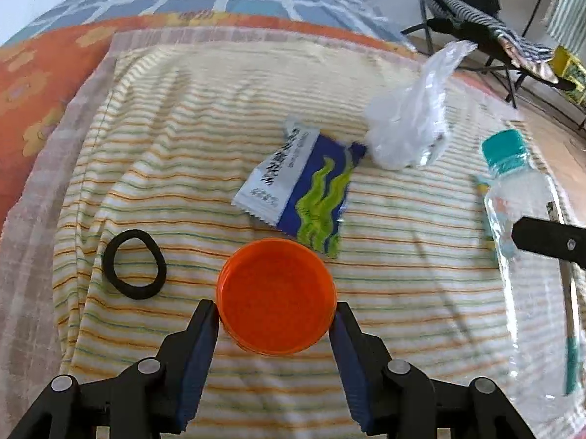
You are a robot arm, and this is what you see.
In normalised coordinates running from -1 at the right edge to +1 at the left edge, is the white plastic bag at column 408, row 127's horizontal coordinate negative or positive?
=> negative
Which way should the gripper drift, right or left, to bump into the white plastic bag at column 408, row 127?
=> right
